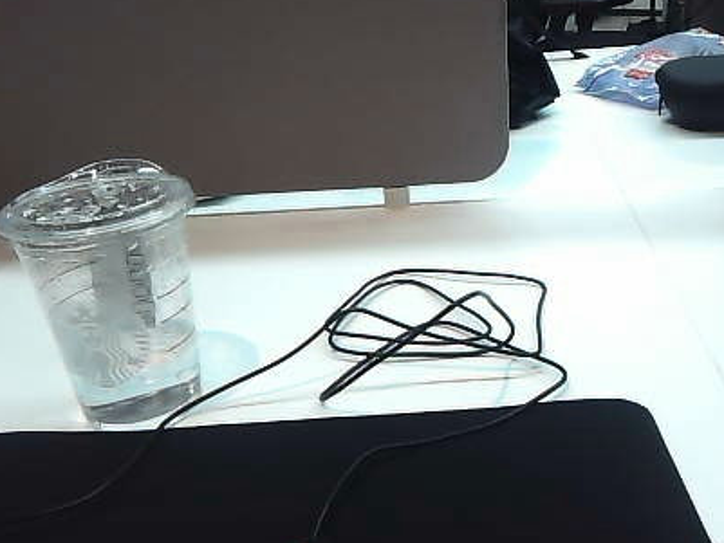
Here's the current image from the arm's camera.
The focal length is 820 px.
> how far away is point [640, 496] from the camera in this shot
approx. 346 millimetres
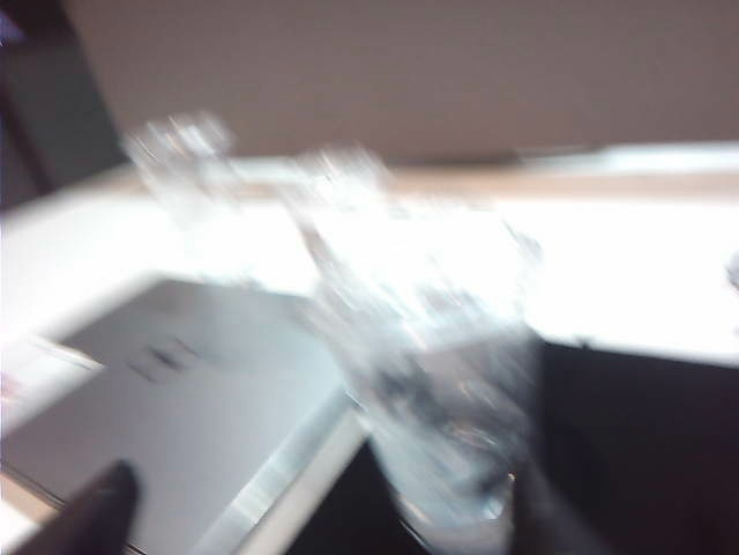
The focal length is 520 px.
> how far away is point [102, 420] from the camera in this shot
approx. 347 millimetres
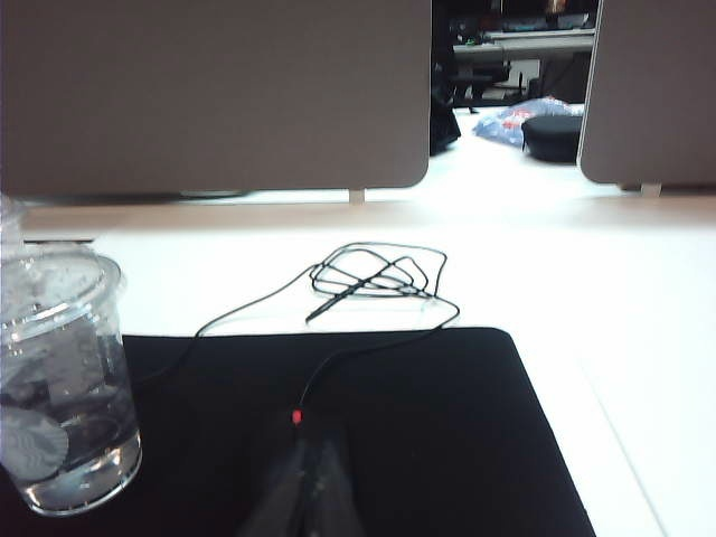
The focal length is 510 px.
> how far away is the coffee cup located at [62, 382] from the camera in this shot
approx. 246 millimetres
